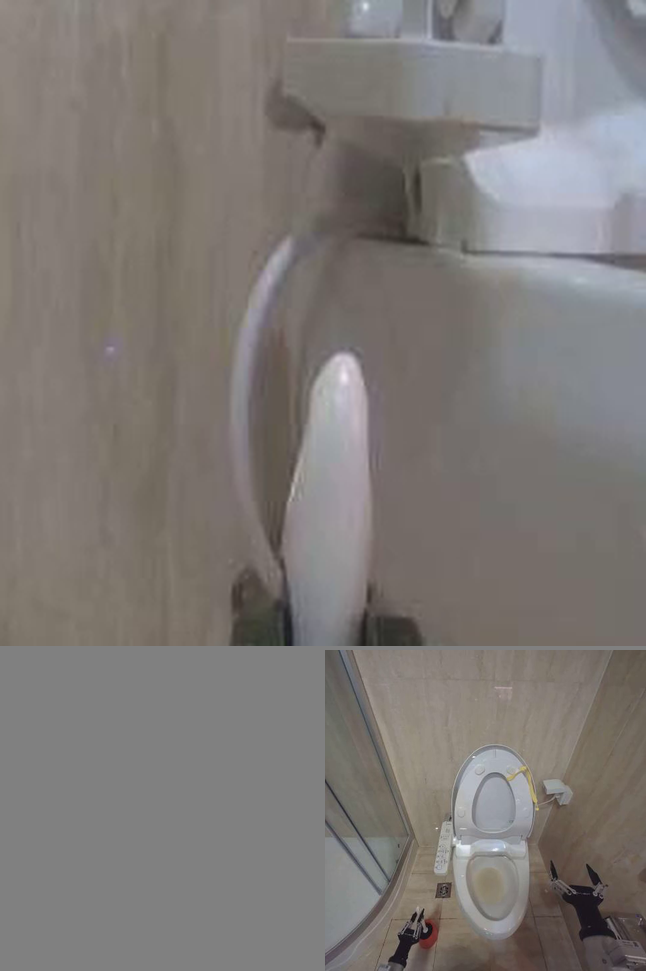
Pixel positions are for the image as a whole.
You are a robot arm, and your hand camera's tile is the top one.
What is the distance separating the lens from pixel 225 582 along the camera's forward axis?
0.834 m

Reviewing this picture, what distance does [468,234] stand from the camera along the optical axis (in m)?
0.465

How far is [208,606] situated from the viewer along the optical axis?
83.8 cm

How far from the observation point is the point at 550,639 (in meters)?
0.383
